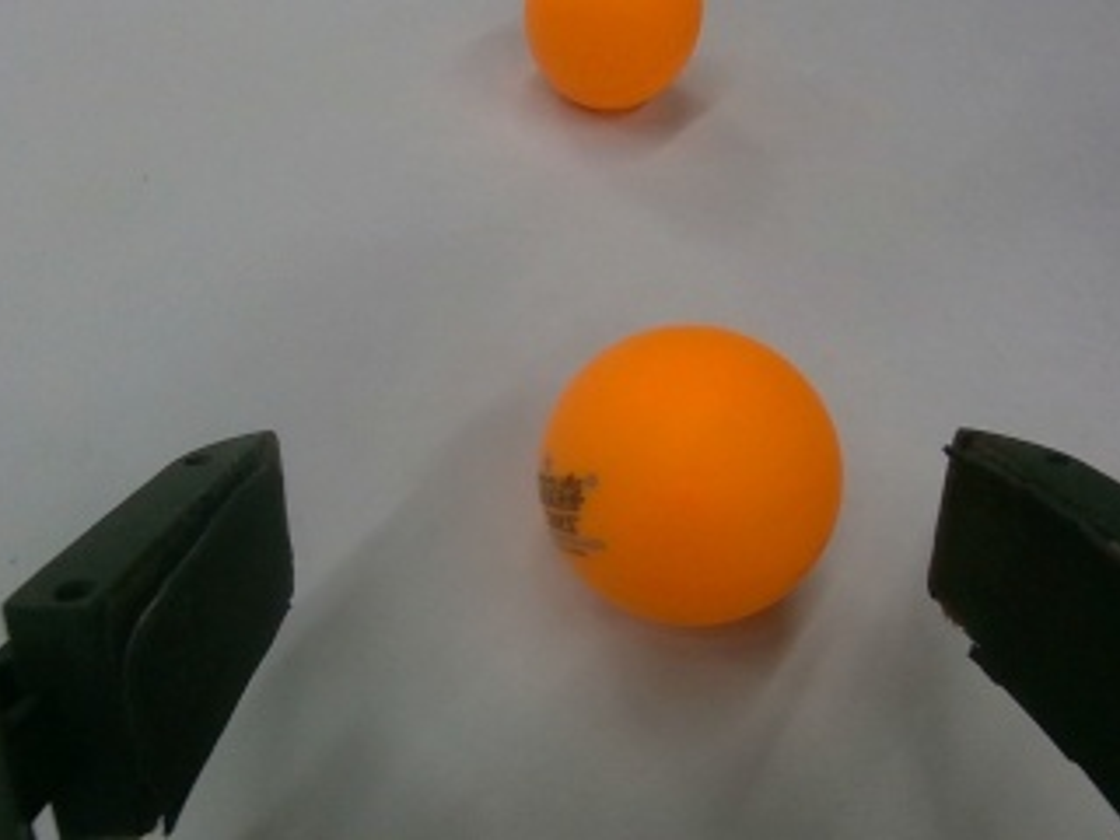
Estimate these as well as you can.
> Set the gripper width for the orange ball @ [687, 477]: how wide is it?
approx. 37 millimeters
